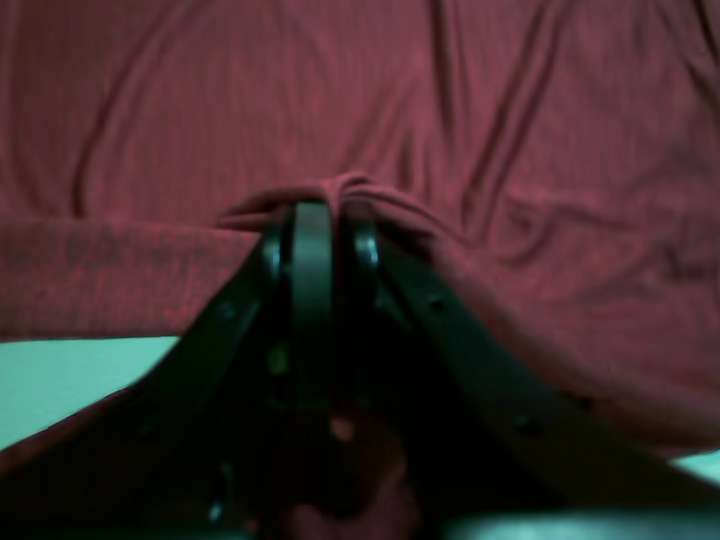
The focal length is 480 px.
Camera distance of the spot at (x=605, y=328)? Round it.
0.21 meters

Given 0.5 meters, is the spot at (x=112, y=129) nearer the camera than that? Yes or no?
Yes

How much distance separates the camera from the spot at (x=46, y=114)? Round it.
0.22 meters

depth from camera for the spot at (x=709, y=173)
Round it.
0.24 meters

For the log: distance between the spot at (x=466, y=118) and the spot at (x=605, y=328)? Round it.
0.11 meters

how far away is the spot at (x=138, y=309) from the camera in this shot
Round it.
0.17 meters

the camera and the spot at (x=567, y=213) more than 0.092 meters apart? Yes or no?
Yes

